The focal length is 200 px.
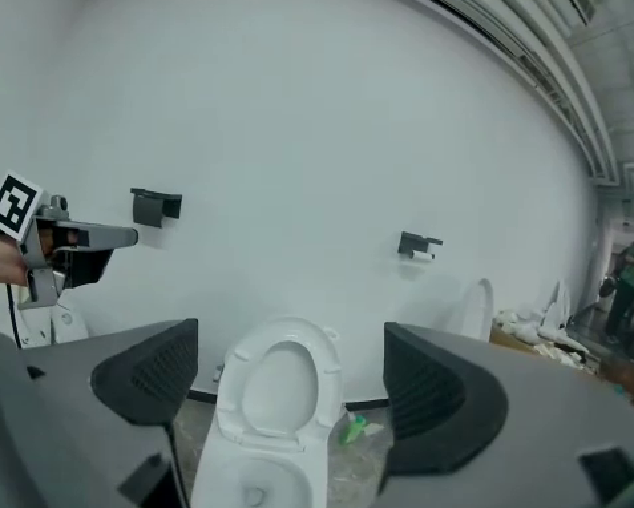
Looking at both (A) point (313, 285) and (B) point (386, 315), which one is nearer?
(A) point (313, 285)

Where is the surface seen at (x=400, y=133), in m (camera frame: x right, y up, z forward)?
(0.404, 0.536, 0.805)

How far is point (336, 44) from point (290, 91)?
0.362 meters

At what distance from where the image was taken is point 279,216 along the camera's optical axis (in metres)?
0.773

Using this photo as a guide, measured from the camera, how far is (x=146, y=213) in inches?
21.98

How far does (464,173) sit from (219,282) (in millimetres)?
1343

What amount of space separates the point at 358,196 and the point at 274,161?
1.238ft

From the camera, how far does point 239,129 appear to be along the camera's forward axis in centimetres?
65.1

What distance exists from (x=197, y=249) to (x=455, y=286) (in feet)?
4.446

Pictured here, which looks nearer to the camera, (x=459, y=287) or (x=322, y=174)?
(x=322, y=174)

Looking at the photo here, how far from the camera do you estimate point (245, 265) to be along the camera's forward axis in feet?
2.589

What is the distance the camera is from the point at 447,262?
1.030 metres

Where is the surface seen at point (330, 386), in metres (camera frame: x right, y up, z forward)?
(0.052, -0.416, 0.591)

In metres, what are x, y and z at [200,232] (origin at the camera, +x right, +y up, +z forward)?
(-0.468, 0.079, 0.714)

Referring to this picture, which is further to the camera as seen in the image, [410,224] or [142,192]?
[410,224]

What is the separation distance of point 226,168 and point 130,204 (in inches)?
18.19

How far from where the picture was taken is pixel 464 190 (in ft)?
3.145

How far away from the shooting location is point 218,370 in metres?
0.588

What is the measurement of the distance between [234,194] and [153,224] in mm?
333

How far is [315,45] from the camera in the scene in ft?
2.030

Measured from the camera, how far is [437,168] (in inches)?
34.99
